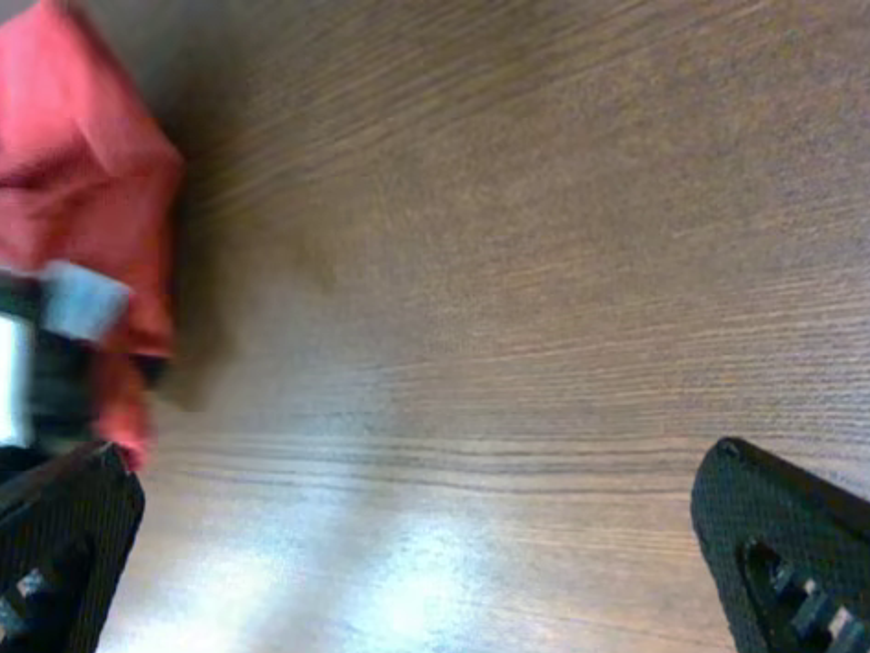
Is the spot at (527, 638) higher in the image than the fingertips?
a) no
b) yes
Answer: a
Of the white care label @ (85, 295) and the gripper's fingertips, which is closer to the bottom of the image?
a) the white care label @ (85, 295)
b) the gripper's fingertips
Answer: b
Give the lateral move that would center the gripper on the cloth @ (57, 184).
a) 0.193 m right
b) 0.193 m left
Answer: b
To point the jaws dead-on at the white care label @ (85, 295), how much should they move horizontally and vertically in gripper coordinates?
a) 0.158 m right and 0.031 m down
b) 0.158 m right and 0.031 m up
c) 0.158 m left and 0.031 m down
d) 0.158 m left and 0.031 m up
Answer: c
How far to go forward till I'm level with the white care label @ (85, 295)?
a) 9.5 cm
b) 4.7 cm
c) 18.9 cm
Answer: c
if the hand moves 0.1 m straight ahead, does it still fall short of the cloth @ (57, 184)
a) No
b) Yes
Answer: b
